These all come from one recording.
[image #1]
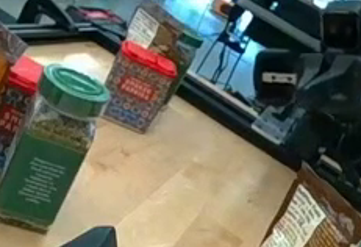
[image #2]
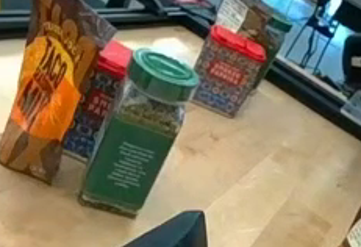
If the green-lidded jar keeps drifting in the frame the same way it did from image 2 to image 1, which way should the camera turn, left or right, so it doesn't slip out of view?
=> left
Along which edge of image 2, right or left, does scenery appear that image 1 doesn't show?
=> left
